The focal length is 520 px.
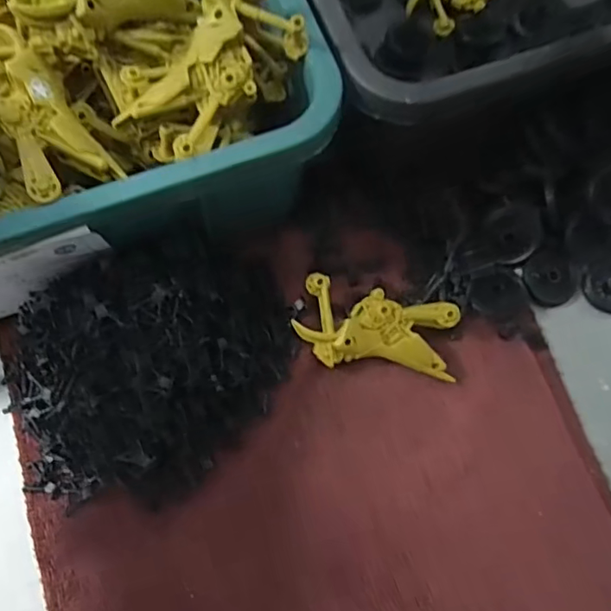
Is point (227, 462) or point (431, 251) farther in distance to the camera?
point (431, 251)

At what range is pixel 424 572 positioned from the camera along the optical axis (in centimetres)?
29.4

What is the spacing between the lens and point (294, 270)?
36.4cm

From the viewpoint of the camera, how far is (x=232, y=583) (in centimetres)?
28.1

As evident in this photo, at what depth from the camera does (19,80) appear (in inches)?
11.09

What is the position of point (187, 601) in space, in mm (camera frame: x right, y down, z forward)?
(-71, 177, 276)

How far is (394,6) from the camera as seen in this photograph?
0.469 meters

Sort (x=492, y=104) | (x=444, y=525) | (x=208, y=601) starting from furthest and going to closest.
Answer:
1. (x=492, y=104)
2. (x=444, y=525)
3. (x=208, y=601)

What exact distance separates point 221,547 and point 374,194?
25.3 centimetres

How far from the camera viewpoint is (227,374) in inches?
11.71

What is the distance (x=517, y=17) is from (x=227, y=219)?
0.287 metres

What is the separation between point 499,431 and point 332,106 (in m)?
0.216

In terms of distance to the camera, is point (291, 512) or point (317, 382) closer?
point (291, 512)

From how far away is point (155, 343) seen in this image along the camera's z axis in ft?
0.910

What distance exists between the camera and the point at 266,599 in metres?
0.280

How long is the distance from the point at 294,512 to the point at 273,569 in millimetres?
37

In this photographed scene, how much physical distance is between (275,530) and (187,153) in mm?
221

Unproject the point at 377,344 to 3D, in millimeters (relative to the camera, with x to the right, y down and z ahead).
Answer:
(44, 28, 332)

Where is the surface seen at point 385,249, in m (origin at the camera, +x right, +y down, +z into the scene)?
(0.052, -0.034, 0.376)

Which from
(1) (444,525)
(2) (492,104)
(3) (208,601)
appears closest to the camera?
(3) (208,601)

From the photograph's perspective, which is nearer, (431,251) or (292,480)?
(292,480)

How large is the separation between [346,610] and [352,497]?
67mm

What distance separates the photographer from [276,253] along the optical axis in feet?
1.188
